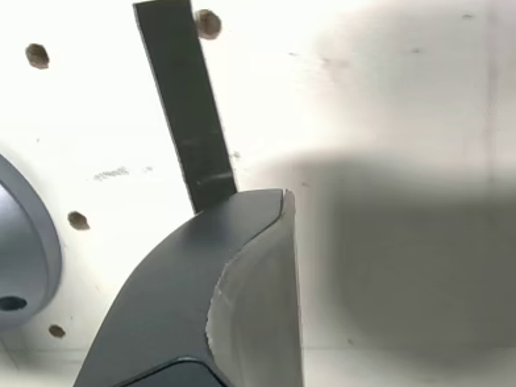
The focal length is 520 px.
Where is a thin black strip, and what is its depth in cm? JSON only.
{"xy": [186, 98], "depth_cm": 18.0}
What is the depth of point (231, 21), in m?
0.16
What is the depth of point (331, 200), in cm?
19.3
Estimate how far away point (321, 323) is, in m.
0.23
